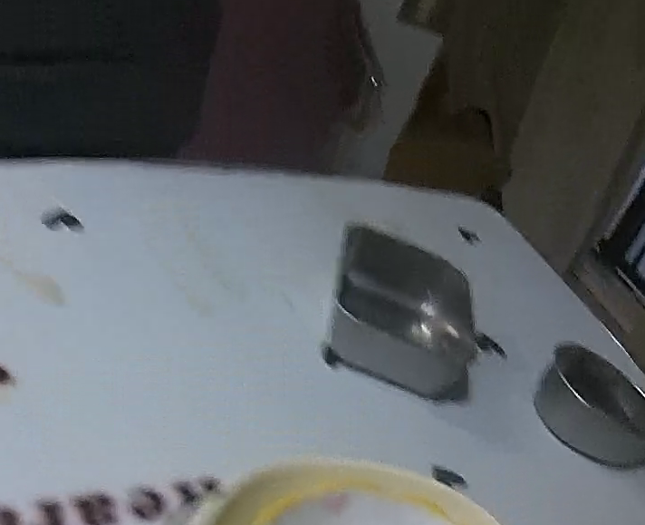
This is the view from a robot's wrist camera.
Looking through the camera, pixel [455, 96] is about 3047 millimetres away.
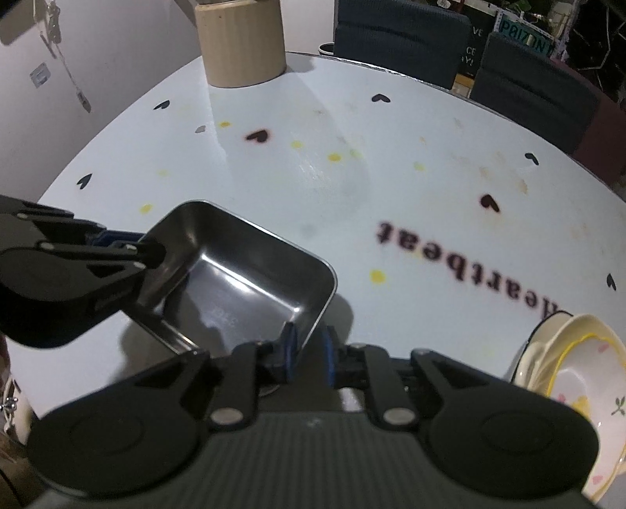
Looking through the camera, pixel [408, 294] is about 217 millimetres away.
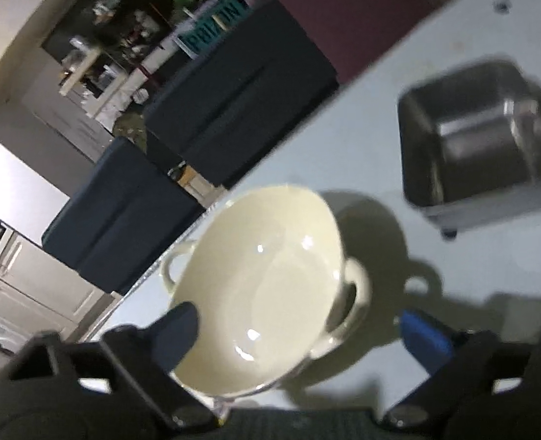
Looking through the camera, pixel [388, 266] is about 254 millimetres away.
